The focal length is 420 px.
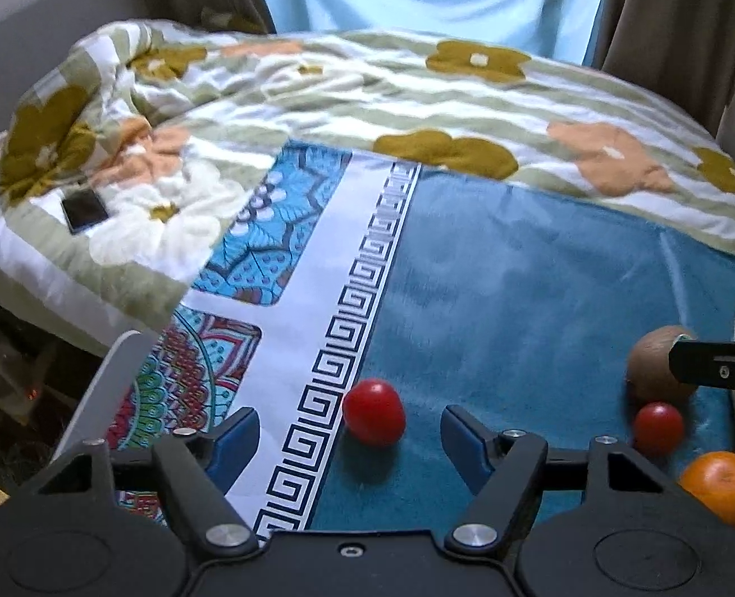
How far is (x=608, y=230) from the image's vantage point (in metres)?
0.318

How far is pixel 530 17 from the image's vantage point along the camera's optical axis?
3.843 feet

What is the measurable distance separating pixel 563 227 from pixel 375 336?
0.189m

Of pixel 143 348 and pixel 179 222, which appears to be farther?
pixel 179 222

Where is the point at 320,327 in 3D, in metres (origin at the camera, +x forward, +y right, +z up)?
(0.260, -0.029, -0.018)

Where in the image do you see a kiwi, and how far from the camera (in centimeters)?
[654,363], 20.7 centimeters

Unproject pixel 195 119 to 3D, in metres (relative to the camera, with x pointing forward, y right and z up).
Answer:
(0.836, -0.386, 0.414)

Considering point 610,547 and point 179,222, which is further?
point 179,222

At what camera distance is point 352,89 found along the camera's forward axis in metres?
0.880

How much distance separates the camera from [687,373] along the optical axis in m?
0.163

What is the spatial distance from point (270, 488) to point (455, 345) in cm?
13.7

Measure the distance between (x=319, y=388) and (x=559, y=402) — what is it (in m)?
0.143

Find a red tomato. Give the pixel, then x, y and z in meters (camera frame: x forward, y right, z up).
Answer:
(373, 419), at (0.202, 0.003, -0.060)

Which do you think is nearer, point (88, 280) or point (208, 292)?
point (208, 292)

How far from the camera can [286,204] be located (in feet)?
1.092

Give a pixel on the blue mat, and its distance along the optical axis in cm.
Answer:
(500, 290), 27.8 cm

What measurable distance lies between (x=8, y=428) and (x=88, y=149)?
2.830 feet

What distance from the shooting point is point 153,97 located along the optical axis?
0.823 meters

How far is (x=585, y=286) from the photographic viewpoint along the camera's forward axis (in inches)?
11.06

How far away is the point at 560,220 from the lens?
0.324 m
